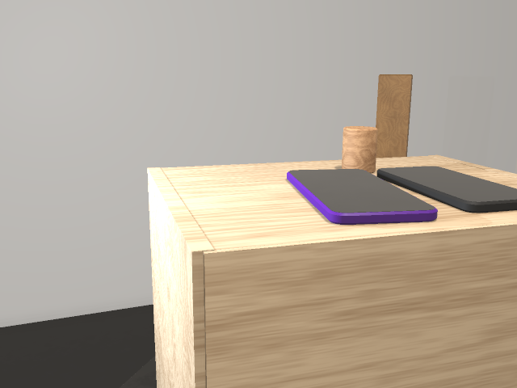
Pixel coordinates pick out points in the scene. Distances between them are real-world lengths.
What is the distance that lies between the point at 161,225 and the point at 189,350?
0.140 metres

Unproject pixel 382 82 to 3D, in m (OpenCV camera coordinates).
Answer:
(0.442, -0.396, 1.839)

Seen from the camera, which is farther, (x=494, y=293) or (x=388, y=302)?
(x=494, y=293)

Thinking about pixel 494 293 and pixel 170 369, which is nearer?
pixel 494 293

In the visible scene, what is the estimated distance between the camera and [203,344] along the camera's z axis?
30.2cm

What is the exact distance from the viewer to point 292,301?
30.9 centimetres

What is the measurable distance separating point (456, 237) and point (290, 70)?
9.431 ft

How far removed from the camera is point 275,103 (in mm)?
3115

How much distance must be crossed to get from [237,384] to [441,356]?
145 millimetres

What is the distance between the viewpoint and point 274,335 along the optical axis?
1.020 feet

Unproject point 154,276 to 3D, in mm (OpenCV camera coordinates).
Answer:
(-108, 85, 536)

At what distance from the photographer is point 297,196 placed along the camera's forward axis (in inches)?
16.67

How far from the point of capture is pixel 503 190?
0.411 m

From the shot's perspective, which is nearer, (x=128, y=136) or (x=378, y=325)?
(x=378, y=325)

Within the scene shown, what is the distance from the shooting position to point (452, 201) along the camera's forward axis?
0.389m

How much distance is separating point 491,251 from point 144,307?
290.7 cm

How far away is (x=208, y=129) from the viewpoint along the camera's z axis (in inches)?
117.99

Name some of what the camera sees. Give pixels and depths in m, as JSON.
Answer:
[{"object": "cylinder", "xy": [359, 148], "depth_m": 0.512}]
